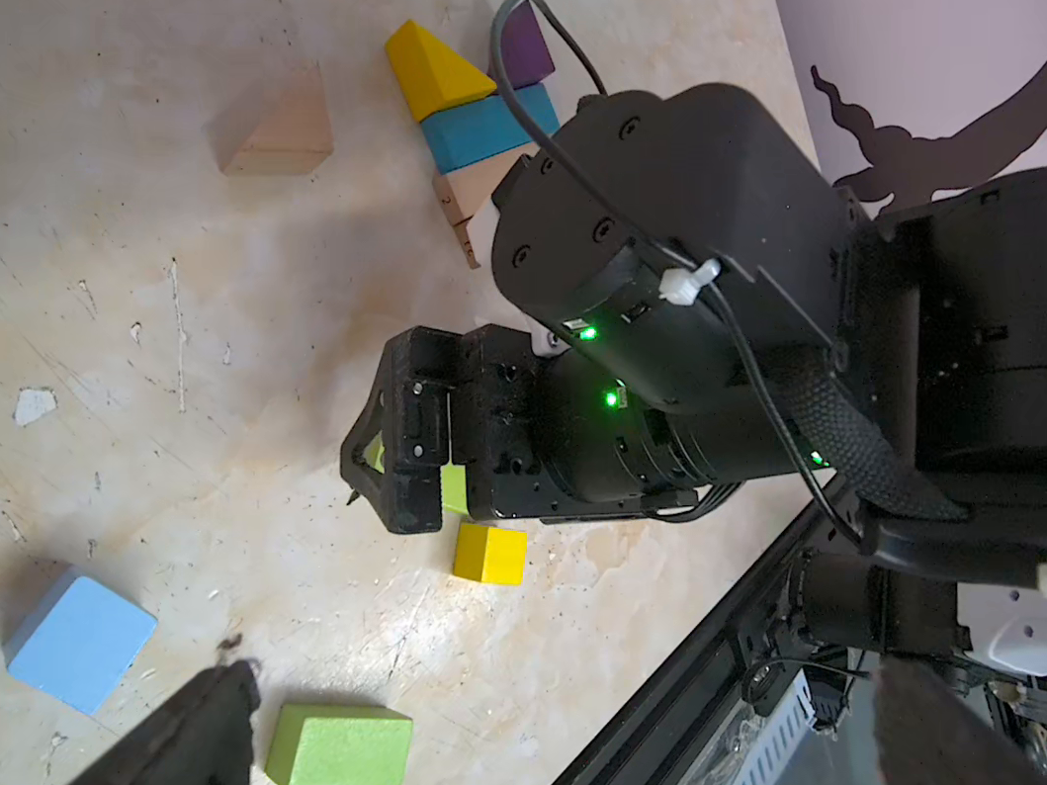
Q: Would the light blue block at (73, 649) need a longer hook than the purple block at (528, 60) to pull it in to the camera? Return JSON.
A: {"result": "no"}
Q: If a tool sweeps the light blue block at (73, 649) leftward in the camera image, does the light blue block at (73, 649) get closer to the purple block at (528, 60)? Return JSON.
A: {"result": "no"}
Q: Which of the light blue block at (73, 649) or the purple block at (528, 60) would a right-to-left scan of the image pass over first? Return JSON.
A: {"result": "the purple block"}
